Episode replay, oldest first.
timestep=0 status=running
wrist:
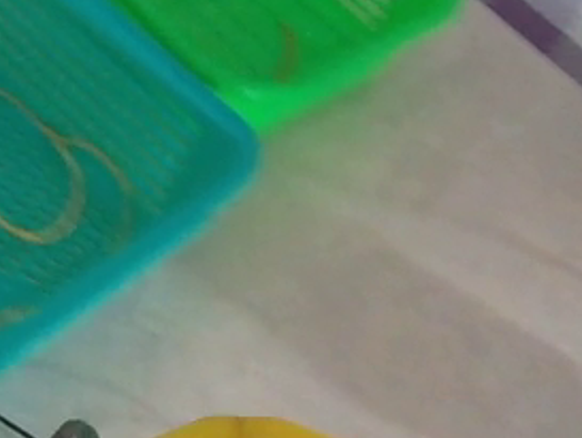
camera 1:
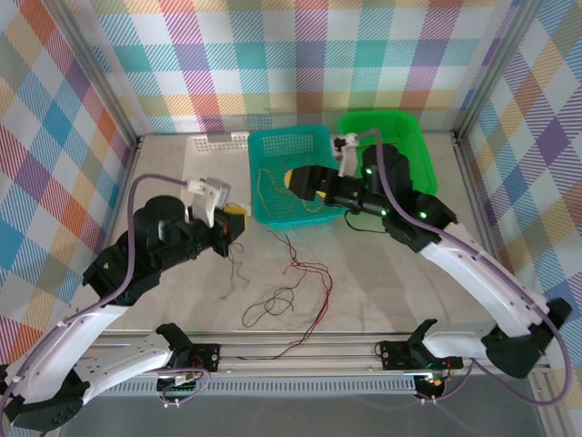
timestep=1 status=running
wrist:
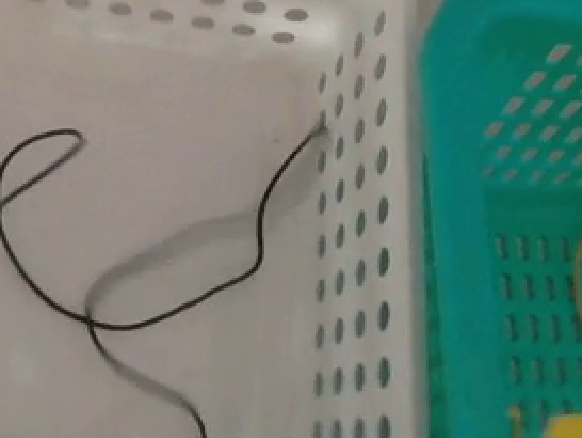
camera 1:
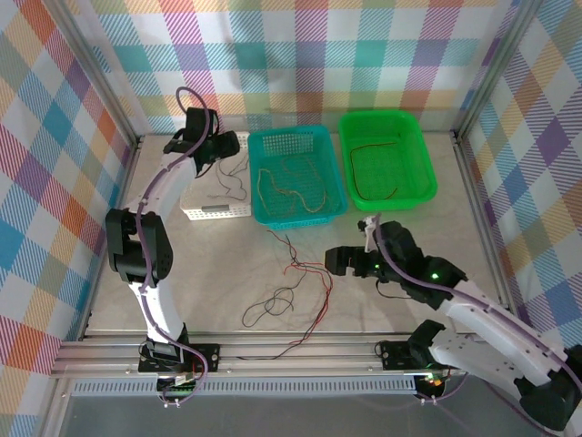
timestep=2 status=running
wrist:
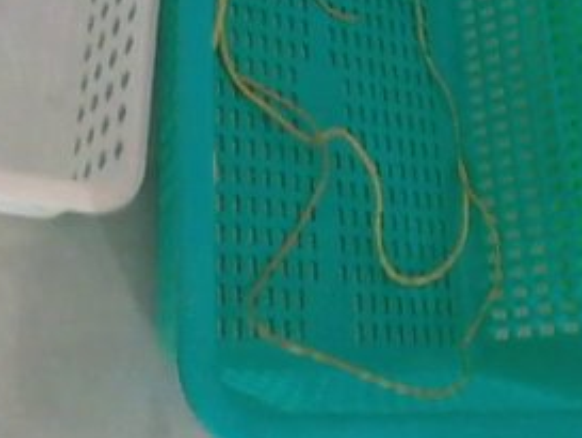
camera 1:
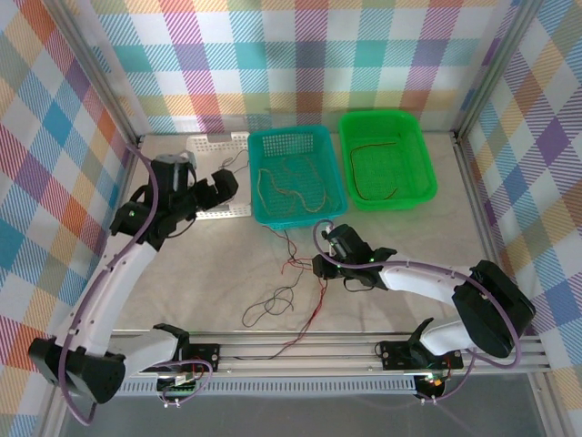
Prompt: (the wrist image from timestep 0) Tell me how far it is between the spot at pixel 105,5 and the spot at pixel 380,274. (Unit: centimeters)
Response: 25.2

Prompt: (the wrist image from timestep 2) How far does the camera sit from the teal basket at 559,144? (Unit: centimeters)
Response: 46.4

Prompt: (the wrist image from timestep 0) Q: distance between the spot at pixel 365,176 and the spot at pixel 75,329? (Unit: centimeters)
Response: 24.7

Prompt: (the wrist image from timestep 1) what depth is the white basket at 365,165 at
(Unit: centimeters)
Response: 25.5

